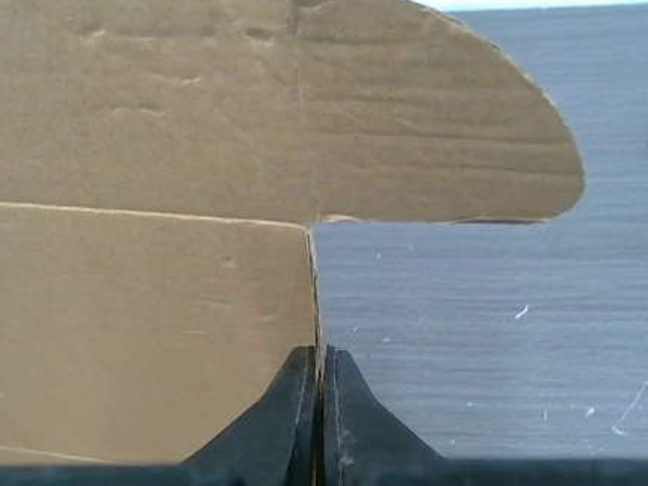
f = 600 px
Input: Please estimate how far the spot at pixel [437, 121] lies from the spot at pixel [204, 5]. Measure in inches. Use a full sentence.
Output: The estimated distance from the spot at pixel [204, 5] to the spot at pixel [437, 121] is 1.7 inches.
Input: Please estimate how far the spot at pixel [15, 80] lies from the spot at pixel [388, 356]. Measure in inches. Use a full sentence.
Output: The estimated distance from the spot at pixel [388, 356] to the spot at pixel [15, 80] is 11.5 inches.
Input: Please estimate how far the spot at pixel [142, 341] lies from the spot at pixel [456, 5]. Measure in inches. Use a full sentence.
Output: The estimated distance from the spot at pixel [456, 5] to the spot at pixel [142, 341] is 19.1 inches.
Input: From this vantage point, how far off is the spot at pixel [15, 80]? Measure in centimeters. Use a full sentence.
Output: The range from the camera to the spot at pixel [15, 80] is 11.6 centimeters.
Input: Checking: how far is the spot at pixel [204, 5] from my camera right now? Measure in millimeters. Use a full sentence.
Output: The spot at pixel [204, 5] has a depth from the camera of 99 millimeters.
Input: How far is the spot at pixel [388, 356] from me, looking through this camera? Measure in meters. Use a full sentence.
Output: The distance between the lens and the spot at pixel [388, 356] is 0.370 meters.
